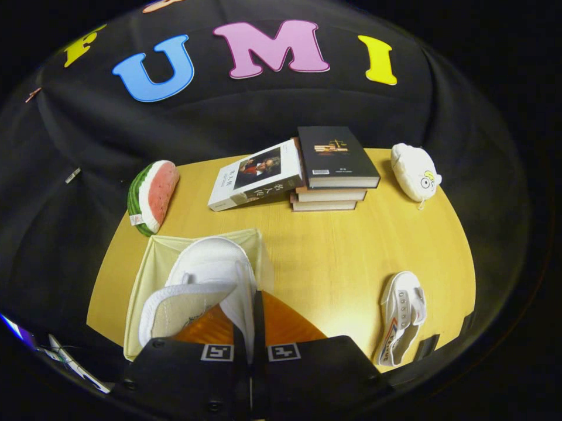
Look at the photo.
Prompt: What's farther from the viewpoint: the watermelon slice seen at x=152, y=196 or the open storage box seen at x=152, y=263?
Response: watermelon slice

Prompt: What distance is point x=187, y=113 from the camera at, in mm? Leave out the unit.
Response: 576

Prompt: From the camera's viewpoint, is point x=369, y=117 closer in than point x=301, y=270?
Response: no

